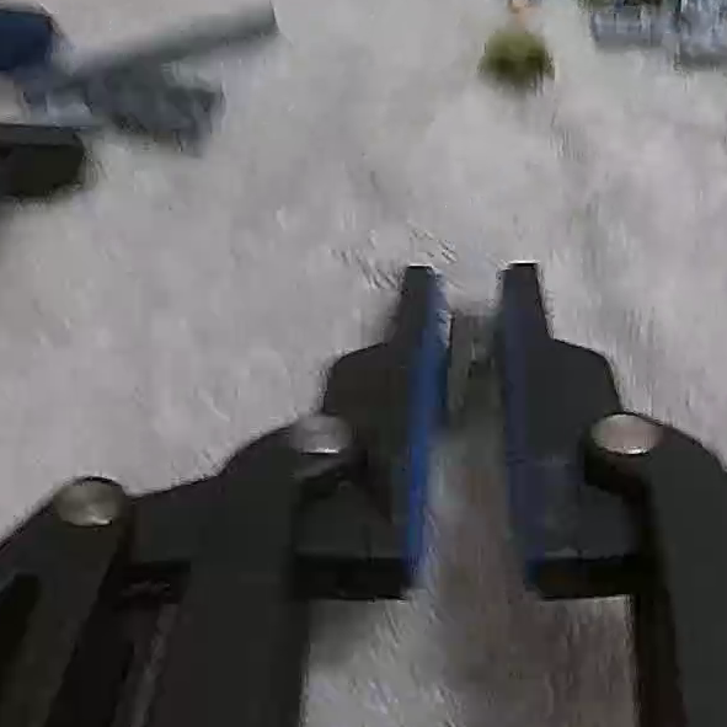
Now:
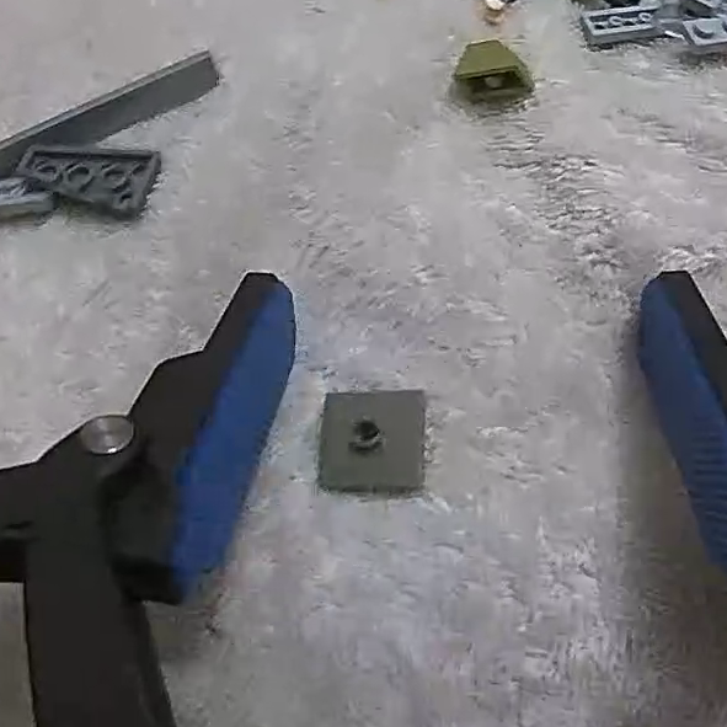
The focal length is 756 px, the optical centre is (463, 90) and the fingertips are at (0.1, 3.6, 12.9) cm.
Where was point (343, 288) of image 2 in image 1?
[386, 221]
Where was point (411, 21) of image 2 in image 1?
[444, 6]
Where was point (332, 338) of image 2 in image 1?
[380, 263]
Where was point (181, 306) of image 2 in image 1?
[239, 220]
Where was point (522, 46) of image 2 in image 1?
[542, 36]
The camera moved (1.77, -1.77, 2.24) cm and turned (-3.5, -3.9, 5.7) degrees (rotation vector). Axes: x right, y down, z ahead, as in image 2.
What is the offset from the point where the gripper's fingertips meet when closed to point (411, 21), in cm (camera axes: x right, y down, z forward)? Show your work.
In image 1: (444, 6)
Lens distortion: small
With the camera's turn undone = (444, 6) rotated by (3.5, 3.9, -5.7) degrees = (485, -41)
Disparity in x = 485 − 411 = 74 px
Pixels from centre = 485 − 463 = 22 px
Depth = (focal length × move right − pixels from centre × move ahead) ÷ disparity = (756 × 1.77 − 22 × 2.24) ÷ 74 = (1338.12 − 49.28) ÷ 74 = 1288.84 ÷ 74 = 17.4 cm
Right of the camera = (x − centre x) × depth ÷ focal length = (411 − 463) × 17.4 ÷ 756 = -1.2 cm
Down from the camera = (y − centre y) × depth ÷ focal length = (21 − 90) × 17.4 ÷ 756 = -1.6 cm
Offset = (right, down, depth) − fingertips = (-1.2, -1.6, 17.4) − (0.1, 3.6, 12.9) = (-1.3, -5.2, 4.5) cm
Between the fingers? no
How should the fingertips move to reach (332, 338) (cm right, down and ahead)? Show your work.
In image 1: (380, 263)
Lens distortion: too large to triangulate
Estimated depth ≈ 11.8 cm
Right of the camera ≈ -2.1 cm
Down from the camera ≈ 4.1 cm
Offset = (right, down, depth) − fingertips = (-2.1, 4.1, 11.8) − (0.1, 3.6, 12.9) = (-2.2, 0.5, -1.1) cm
Between the fingers? maybe
